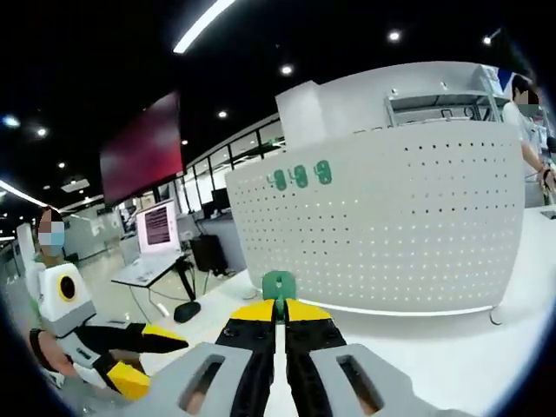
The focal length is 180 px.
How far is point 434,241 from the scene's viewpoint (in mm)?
232

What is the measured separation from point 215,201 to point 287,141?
1.51 meters

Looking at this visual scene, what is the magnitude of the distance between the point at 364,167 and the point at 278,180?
184 millimetres

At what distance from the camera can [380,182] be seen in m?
0.27

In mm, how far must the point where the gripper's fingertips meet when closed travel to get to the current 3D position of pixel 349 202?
231

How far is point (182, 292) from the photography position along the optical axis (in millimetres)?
2040

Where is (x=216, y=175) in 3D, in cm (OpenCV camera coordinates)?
(-185.6, -116.6, 501.7)

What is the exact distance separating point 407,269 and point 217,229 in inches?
98.91

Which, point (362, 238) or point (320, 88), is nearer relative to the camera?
point (362, 238)

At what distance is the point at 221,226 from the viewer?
2429 mm

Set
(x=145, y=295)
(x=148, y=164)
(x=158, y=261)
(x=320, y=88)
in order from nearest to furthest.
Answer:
1. (x=148, y=164)
2. (x=158, y=261)
3. (x=145, y=295)
4. (x=320, y=88)

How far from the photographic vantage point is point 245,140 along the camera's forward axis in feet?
13.58

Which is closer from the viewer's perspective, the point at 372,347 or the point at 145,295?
the point at 372,347

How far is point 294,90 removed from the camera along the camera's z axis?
7.942 ft

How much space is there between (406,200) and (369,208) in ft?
0.23

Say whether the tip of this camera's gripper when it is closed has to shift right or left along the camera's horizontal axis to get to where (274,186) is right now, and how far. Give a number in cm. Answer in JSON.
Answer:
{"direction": "left", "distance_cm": 2.4}

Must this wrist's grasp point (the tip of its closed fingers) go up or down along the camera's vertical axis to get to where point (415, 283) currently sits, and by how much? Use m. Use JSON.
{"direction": "down", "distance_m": 0.076}

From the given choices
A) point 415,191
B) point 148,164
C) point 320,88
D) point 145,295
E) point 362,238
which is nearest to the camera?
point 415,191

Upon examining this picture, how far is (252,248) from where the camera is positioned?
50.7 centimetres

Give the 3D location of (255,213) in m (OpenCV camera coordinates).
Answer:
(-0.063, -0.005, 0.461)

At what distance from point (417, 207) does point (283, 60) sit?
294.8 centimetres

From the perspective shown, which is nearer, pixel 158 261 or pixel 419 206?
pixel 419 206

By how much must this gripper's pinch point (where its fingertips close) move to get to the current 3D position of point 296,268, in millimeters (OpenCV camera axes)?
(27, 74, 302)

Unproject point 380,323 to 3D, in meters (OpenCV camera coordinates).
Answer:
(0.211, 0.228, 0.295)

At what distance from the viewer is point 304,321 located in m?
0.08

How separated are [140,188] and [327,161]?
71.0 centimetres

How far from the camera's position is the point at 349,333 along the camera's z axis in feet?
0.99
